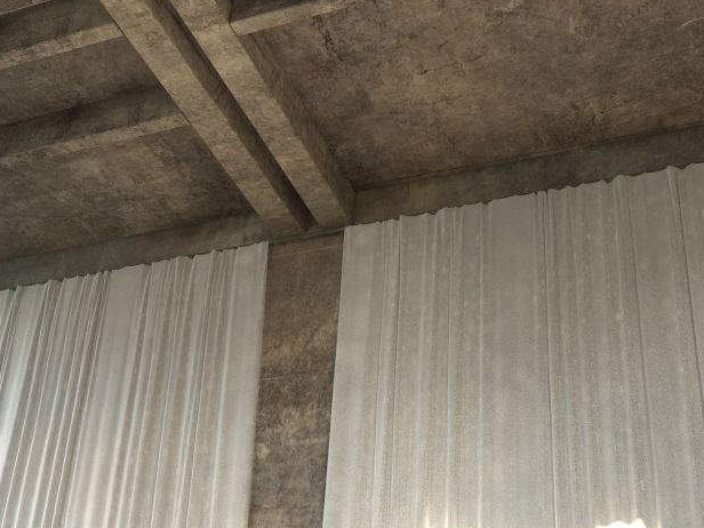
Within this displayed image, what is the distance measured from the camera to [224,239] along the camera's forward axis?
14033 mm

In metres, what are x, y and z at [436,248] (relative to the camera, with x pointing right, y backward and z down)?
(1.03, -12.39, -0.18)

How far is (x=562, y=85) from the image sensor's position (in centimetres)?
1181

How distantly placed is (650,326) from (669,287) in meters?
0.52

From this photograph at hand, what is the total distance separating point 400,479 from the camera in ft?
35.7

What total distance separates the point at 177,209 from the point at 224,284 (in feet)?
4.90

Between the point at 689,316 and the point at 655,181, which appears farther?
the point at 655,181

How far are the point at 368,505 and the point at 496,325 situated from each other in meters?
2.54

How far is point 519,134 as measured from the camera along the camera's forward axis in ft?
41.1

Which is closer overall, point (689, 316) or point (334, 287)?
point (689, 316)

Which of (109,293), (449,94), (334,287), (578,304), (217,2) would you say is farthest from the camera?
(109,293)

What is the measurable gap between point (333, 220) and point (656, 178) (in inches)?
159

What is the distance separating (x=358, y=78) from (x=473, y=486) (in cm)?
483

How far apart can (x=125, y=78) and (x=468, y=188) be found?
14.4ft

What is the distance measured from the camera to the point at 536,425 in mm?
10672

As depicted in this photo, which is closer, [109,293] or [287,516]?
[287,516]

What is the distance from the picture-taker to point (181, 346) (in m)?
13.0

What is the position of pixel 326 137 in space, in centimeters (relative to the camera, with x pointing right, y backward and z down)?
(-32, -1275, -155)

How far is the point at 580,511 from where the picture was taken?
999cm

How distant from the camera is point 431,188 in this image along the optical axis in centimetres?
1320

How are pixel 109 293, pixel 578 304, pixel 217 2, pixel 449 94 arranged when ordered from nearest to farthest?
pixel 217 2 → pixel 578 304 → pixel 449 94 → pixel 109 293

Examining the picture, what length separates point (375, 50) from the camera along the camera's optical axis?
11.5m

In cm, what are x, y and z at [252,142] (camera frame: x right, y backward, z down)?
(-121, -1236, -145)
